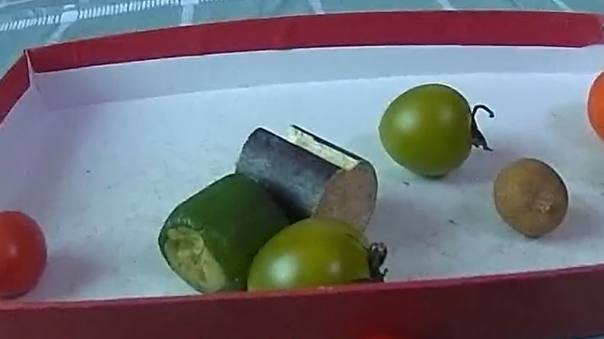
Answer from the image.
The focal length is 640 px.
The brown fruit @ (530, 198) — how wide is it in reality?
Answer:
27 mm wide.
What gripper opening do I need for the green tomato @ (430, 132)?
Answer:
Somewhere near 34 mm.
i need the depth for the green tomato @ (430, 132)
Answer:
Maybe 228 mm.
